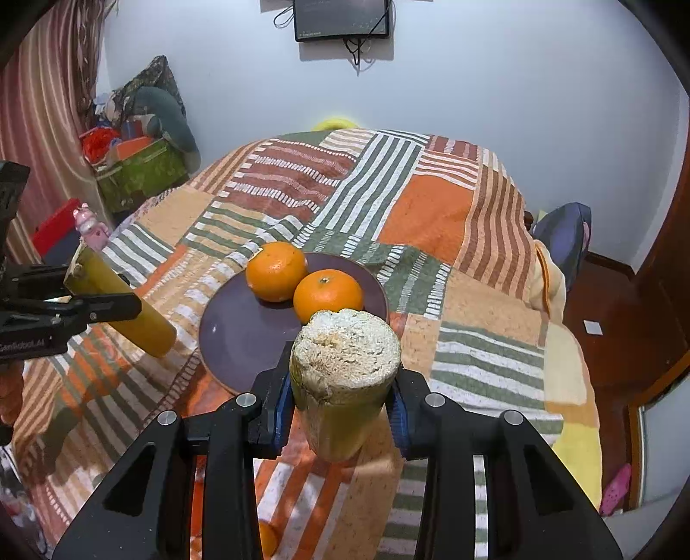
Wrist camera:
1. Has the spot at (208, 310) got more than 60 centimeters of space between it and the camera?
No
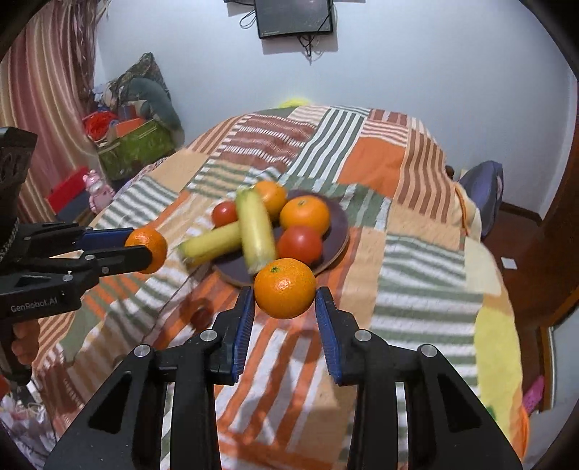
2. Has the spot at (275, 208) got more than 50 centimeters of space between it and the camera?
No
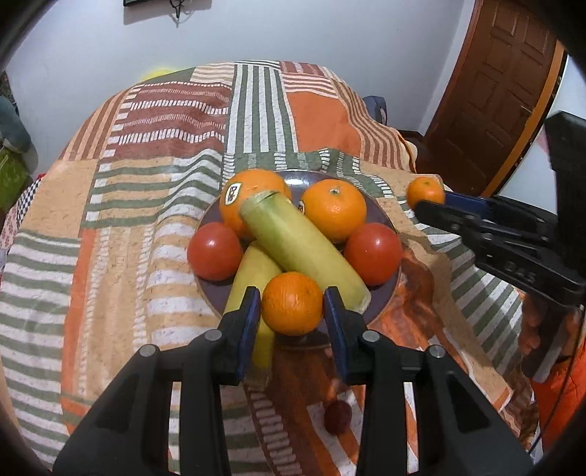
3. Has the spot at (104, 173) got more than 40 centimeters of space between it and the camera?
No
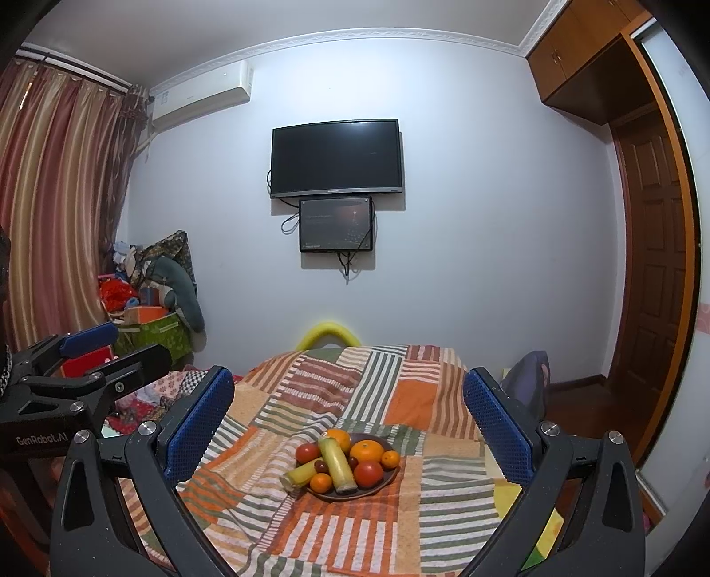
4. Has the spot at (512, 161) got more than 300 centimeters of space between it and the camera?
No
